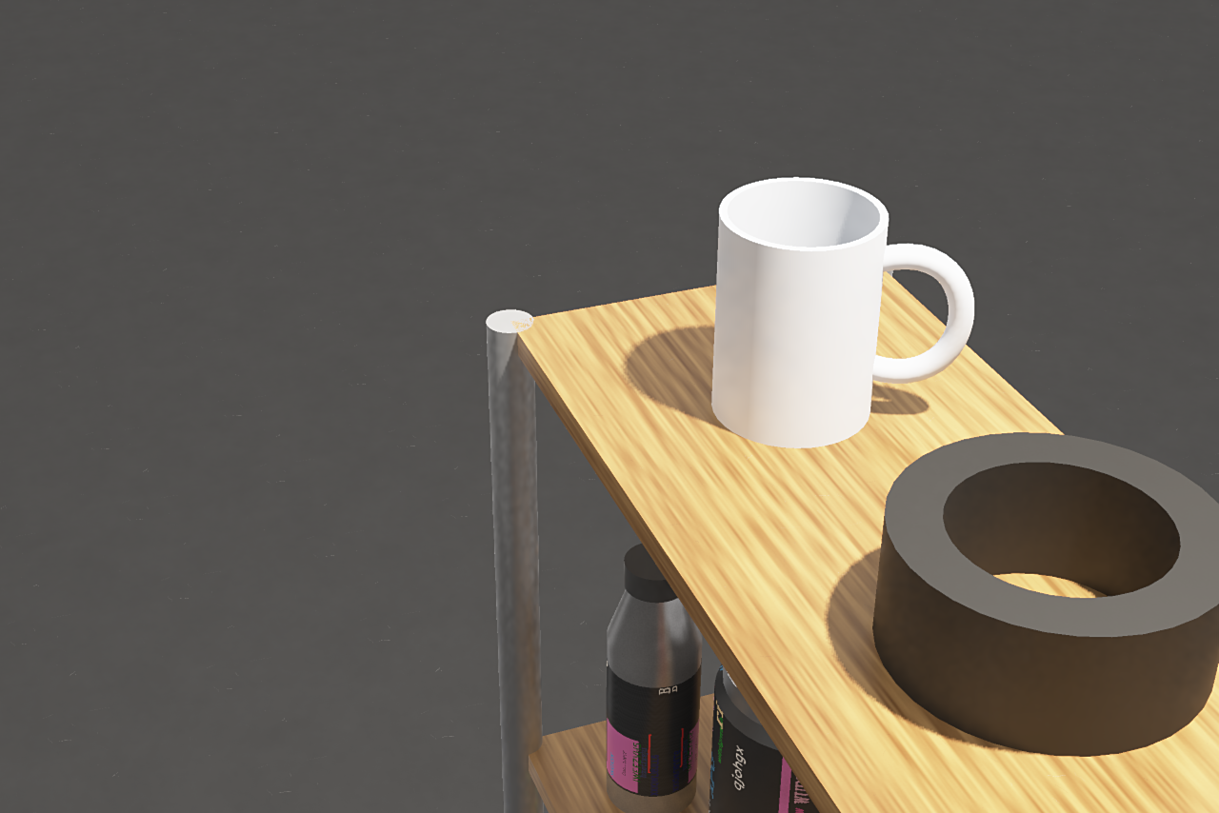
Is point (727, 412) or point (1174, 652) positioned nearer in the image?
point (1174, 652)

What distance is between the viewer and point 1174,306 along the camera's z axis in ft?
7.888

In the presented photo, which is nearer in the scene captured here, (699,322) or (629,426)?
(629,426)

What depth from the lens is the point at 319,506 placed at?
1.998 meters

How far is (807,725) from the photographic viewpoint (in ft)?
1.891

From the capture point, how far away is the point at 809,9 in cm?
339.5

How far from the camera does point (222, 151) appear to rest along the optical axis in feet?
9.253

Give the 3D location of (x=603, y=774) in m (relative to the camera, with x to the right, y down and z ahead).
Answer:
(-0.003, 0.187, 0.912)

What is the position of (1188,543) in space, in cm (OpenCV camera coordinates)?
(18.6, 4.4, 58.0)

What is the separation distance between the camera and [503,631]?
88.5 centimetres

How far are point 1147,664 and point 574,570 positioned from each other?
137.0 centimetres

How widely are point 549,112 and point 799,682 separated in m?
2.440

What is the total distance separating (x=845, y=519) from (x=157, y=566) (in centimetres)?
136.0

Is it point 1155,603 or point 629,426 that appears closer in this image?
point 1155,603

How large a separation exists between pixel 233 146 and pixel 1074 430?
1413 millimetres

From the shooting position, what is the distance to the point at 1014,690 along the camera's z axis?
0.556 m

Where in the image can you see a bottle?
[651, 694]

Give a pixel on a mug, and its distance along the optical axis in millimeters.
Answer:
(813, 311), 682 millimeters

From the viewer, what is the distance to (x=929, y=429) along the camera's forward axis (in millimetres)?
727
